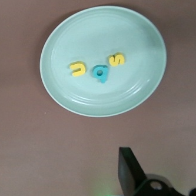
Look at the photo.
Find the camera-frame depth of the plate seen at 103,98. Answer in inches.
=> 16.2
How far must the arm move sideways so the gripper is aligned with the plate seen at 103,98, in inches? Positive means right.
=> 2.9
